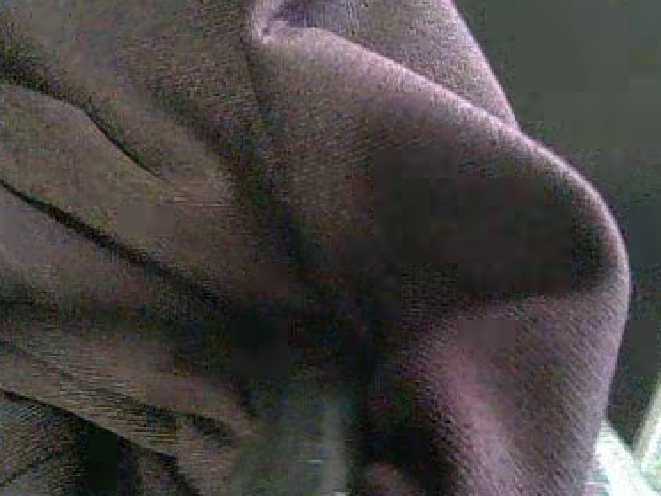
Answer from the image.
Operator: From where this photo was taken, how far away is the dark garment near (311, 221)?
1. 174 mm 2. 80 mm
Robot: 2
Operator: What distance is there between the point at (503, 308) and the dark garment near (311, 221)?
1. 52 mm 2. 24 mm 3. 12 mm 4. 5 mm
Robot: 2
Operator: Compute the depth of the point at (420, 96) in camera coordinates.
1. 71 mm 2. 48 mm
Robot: 1
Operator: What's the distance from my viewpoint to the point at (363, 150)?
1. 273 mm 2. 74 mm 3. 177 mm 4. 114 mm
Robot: 2
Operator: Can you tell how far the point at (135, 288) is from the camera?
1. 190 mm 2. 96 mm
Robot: 2
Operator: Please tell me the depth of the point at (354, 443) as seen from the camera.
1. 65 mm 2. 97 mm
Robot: 1
